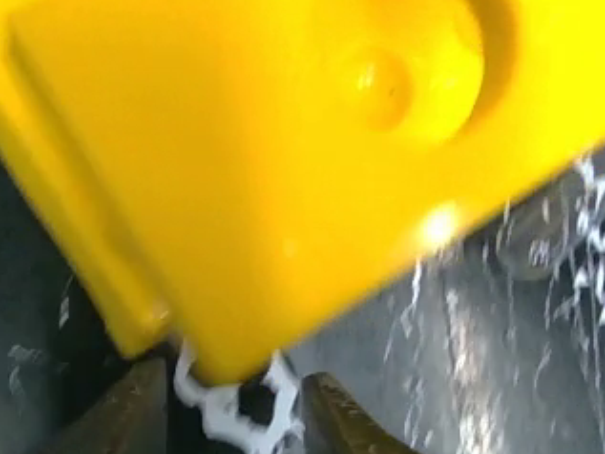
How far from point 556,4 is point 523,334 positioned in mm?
115

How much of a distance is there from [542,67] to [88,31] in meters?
0.045

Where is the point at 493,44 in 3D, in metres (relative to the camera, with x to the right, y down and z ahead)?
(0.019, -0.018, 0.079)

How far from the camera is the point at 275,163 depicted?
7.0cm

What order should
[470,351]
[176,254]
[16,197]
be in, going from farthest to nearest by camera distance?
1. [470,351]
2. [16,197]
3. [176,254]

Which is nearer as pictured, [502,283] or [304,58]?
[304,58]

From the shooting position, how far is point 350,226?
0.233ft

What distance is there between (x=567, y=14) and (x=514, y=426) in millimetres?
122

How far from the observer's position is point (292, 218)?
0.070 m

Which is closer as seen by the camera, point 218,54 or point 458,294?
point 218,54

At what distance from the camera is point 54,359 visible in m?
0.147

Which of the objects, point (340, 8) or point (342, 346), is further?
point (342, 346)

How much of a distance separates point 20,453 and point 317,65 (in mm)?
110

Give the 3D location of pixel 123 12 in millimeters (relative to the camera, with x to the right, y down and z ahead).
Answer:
(-17, -20, 71)

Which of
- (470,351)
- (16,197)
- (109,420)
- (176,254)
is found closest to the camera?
(176,254)

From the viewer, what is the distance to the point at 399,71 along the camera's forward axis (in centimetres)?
7.7

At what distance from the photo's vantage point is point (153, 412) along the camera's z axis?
0.398ft

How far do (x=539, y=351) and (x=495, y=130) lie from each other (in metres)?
0.119

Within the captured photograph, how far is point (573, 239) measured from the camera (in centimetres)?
18.6

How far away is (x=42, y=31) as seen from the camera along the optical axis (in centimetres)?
7.0

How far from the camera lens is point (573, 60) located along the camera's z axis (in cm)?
7.9

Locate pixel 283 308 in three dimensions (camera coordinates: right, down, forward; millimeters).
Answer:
(-2, 8, 70)
